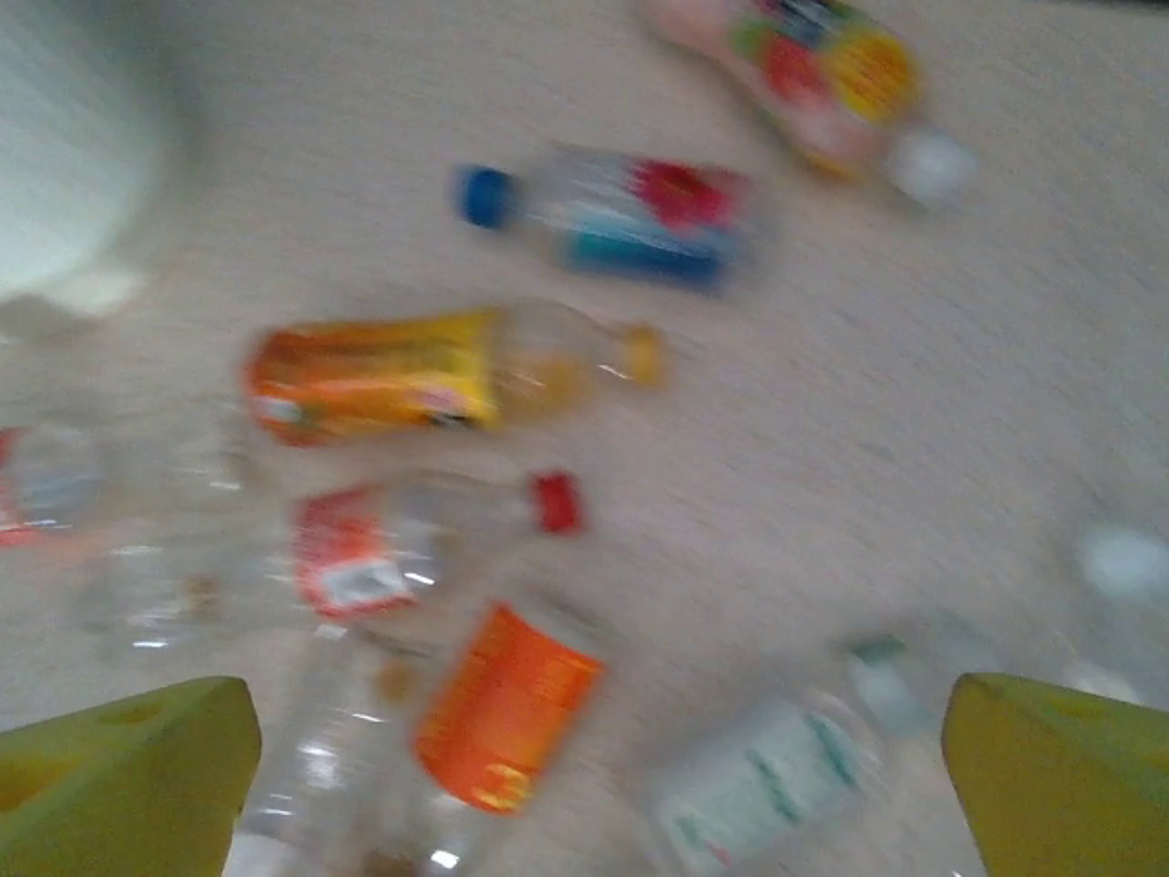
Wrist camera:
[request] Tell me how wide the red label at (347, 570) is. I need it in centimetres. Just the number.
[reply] 4.3
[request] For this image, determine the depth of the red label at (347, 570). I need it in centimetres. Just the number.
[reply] 31.5
